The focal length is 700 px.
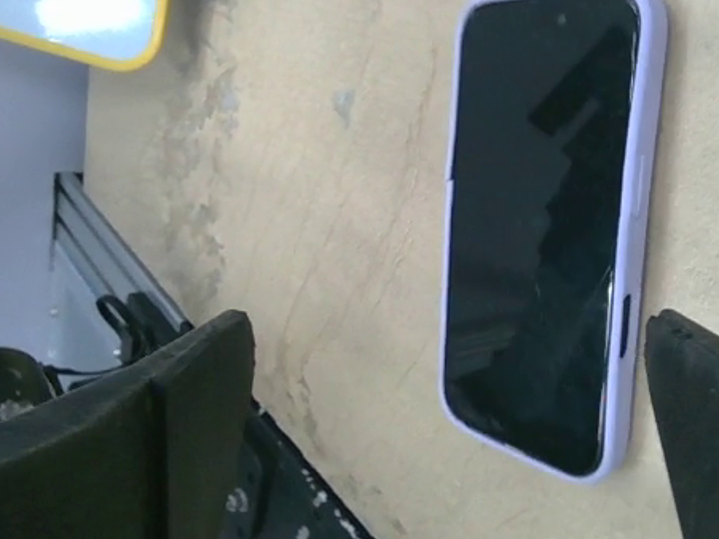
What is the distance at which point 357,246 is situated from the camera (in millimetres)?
309

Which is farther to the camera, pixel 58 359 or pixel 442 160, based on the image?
pixel 58 359

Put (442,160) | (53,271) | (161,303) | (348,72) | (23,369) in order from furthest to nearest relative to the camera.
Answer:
(53,271) → (161,303) → (23,369) → (348,72) → (442,160)

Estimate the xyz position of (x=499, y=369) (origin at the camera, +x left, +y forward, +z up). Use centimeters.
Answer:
(-4.8, 23.1, -3.4)

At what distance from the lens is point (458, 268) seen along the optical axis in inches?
9.55

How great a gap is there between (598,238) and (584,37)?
0.189 feet

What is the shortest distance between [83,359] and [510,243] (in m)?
0.517

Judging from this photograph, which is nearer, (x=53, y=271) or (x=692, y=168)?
(x=692, y=168)

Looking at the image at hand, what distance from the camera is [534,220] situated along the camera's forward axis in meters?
0.212

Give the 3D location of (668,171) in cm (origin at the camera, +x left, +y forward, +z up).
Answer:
(-8.7, 18.5, 2.8)

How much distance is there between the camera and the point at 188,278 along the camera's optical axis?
18.12 inches

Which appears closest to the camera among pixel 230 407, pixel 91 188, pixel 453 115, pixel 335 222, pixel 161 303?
pixel 230 407

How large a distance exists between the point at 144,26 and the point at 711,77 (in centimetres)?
31.5

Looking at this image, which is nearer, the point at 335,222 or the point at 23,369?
the point at 335,222

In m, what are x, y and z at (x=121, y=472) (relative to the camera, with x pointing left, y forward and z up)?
(0.030, 0.094, -0.026)

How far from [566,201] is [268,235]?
0.202 meters

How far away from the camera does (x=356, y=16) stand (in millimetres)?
291

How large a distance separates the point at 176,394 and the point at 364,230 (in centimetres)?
19.8

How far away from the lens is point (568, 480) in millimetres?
227

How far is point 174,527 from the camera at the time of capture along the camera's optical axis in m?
0.111

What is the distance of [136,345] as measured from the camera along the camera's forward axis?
49.0cm

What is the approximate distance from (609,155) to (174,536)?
143 millimetres

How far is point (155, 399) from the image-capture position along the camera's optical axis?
0.341 feet
